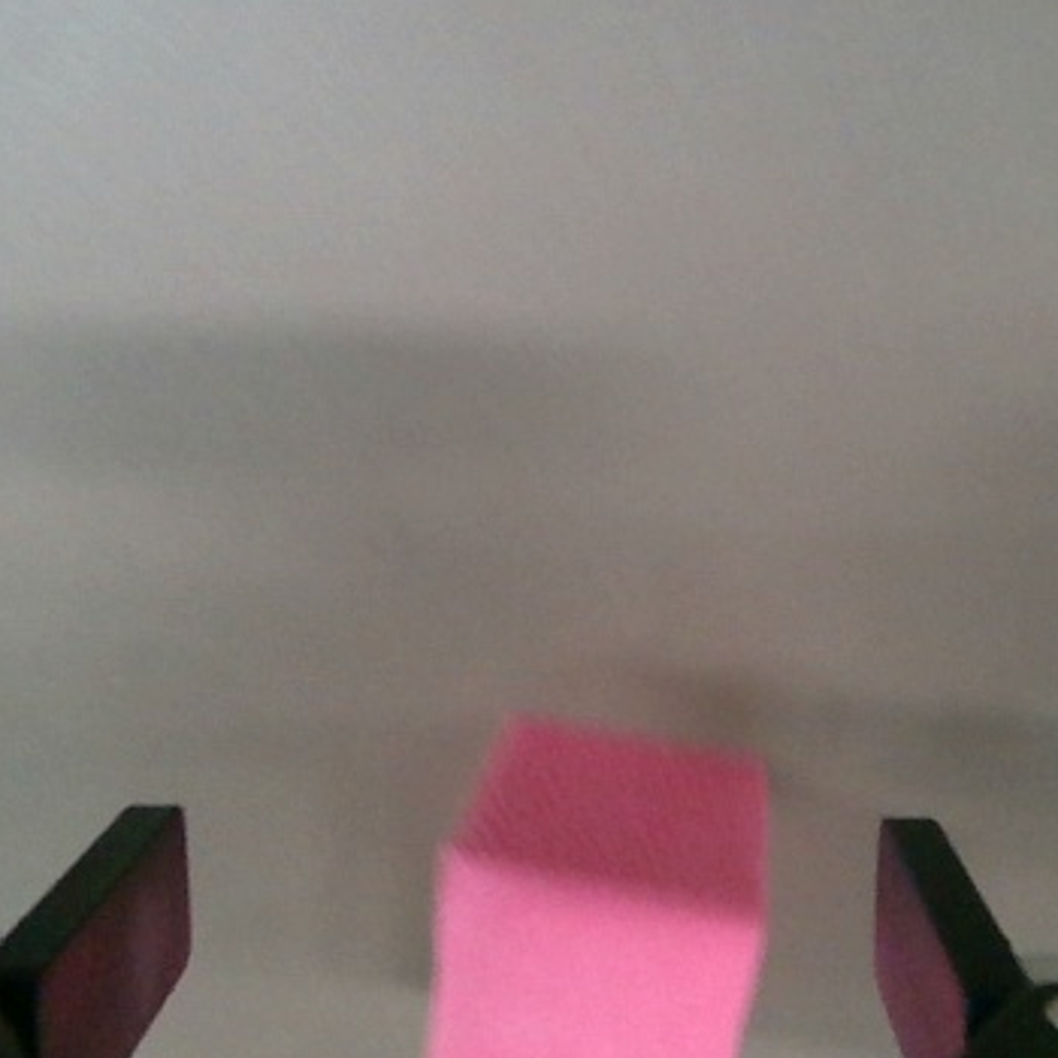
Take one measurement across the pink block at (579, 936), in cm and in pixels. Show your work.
Real span: about 6.0 cm
Edge pixels: (432, 923), (764, 953)
Span in pixels = sqrt((764 - 432)^2 + (953 - 923)^2) = 333 px
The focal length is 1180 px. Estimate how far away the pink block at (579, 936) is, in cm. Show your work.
Depth = focal length * real span / span in pixels = 1180 * 6.0 / 333 = 21.3 cm
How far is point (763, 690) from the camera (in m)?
0.260
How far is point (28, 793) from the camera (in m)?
0.291
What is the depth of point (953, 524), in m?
0.246
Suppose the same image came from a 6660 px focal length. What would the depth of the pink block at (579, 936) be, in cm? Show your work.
Depth = focal length * real span / span in pixels = 6660 * 6.0 / 333 = 120.0 cm
